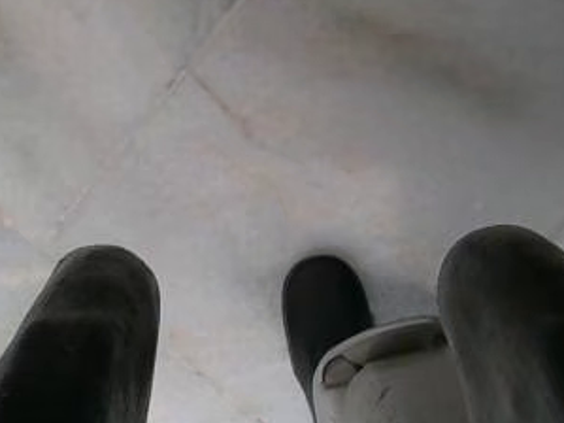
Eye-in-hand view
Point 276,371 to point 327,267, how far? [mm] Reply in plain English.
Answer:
The real-world distance between point 276,371 and point 327,267 is approximately 97 mm.
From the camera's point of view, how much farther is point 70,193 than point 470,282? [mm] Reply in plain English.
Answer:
How much farther point 70,193 is than point 470,282 from the camera: 524 mm.
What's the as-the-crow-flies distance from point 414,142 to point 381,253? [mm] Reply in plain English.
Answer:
Straight-line distance, point 414,142 to point 381,253: 93 mm.
